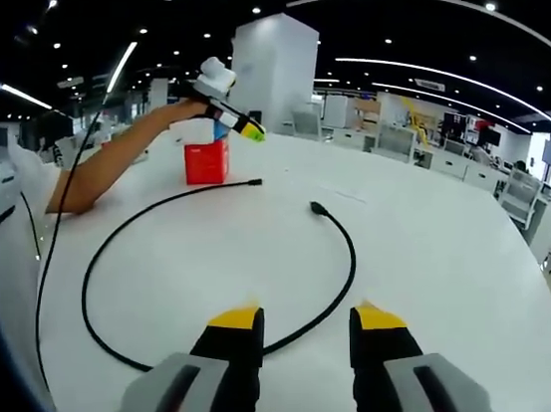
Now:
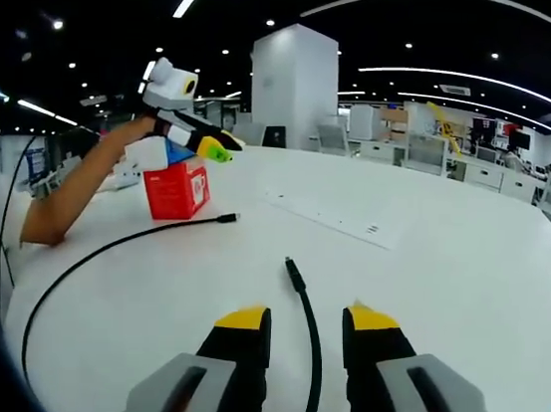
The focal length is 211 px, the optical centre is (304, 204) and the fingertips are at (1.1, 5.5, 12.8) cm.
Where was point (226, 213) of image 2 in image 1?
[253, 178]
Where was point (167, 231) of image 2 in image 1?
[202, 193]
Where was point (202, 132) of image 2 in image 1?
[245, 119]
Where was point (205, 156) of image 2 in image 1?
[246, 136]
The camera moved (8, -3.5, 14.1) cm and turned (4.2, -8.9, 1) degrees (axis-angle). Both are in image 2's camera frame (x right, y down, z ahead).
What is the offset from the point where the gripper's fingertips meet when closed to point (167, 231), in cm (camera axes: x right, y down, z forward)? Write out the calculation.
Match in image 1: (202, 193)
Lens distortion: too large to triangulate
Depth by eye ≈ 26.8 cm
Right of the camera ≈ -20.4 cm
Down from the camera ≈ 4.0 cm
Offset = (right, down, depth) - fingertips = (-20.4, 4.0, 26.8) - (1.1, 5.5, 12.8) = (-21.5, -1.5, 14.0) cm
Would closing now pinch that exact spot? no
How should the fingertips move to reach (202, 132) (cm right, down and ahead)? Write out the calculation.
Match in image 1: (245, 119)
Lens distortion: too large to triangulate
Depth by eye ≈ 25.5 cm
Right of the camera ≈ -14.0 cm
Down from the camera ≈ -9.9 cm
Offset = (right, down, depth) - fingertips = (-14.0, -9.9, 25.5) - (1.1, 5.5, 12.8) = (-15.1, -15.4, 12.7) cm
Would closing now pinch that exact spot? no
